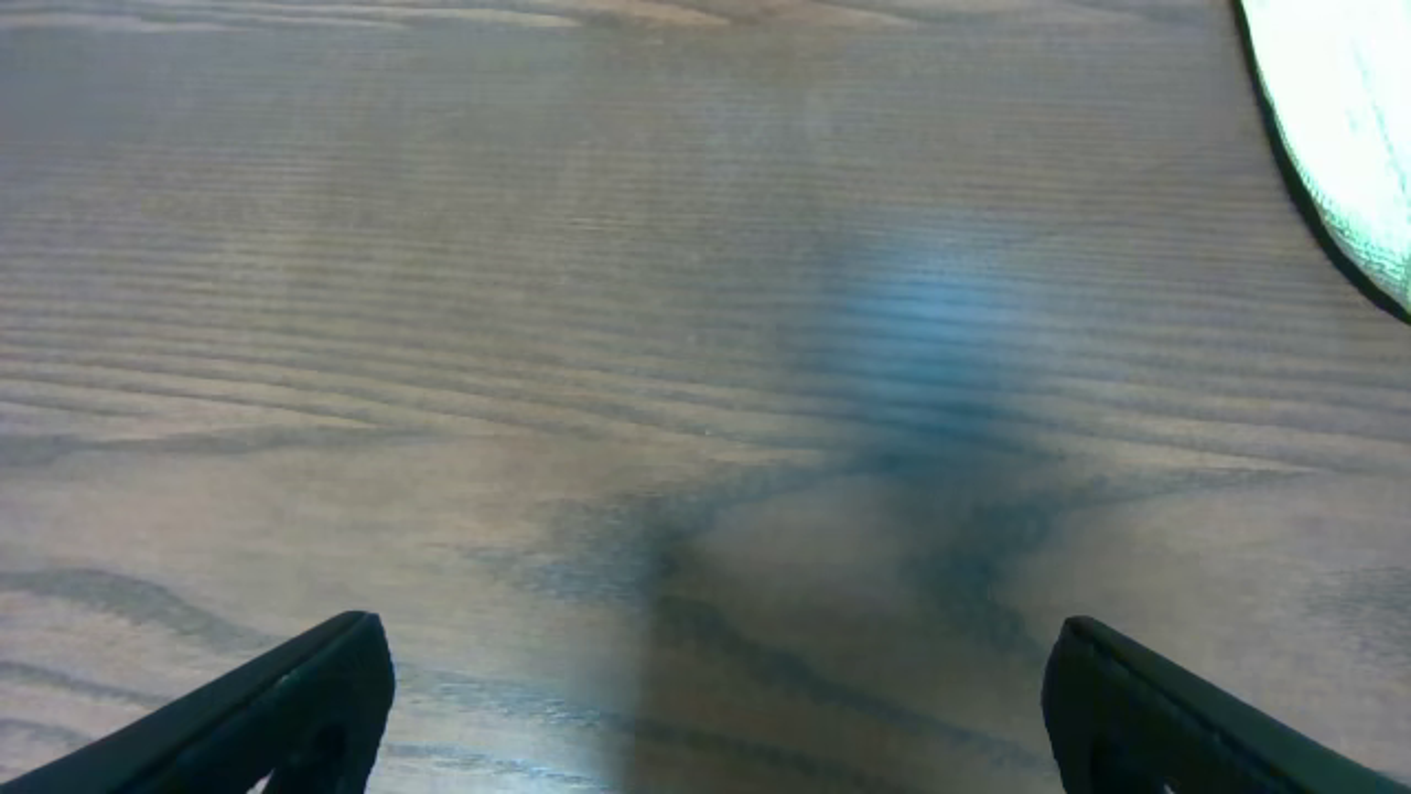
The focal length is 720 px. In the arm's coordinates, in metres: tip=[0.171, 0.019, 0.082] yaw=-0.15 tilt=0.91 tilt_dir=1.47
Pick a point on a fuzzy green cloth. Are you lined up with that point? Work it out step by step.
Fuzzy green cloth: pixel (1330, 43)
Where the gripper would land if it went straight down: (732, 695)
Error right in the image ≈ 0.219 m
Error up in the image ≈ 0.218 m
Image right, in the arm's axes = (cos(yaw), sin(yaw)) = (cos(-0.15), sin(-0.15)) = (0.989, -0.149)
Image up, in the arm's axes = (-sin(yaw), cos(yaw)) = (0.149, 0.989)
Move = error right × image right + error up × image up = 0.219 × (0.989, -0.149) + 0.218 × (0.149, 0.989) = (0.249, 0.183) m
Goal = tip + move = (0.171, 0.019) + (0.249, 0.183) = (0.420, 0.202) m
Distance to move = √(0.249² + 0.183²) = 0.309 m
Lined up (within 0.02 m)? 0.309 ≥ 0.02, so no
